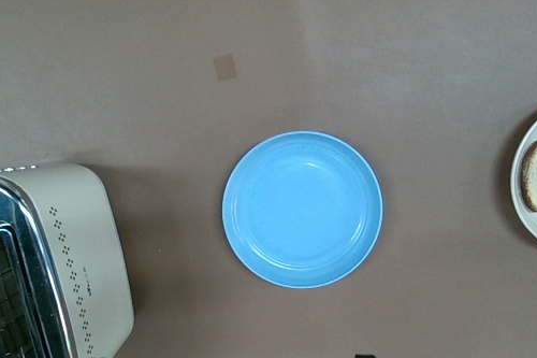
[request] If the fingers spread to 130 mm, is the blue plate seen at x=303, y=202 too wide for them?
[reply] yes
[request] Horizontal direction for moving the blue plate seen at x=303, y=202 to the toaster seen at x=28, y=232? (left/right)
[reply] left
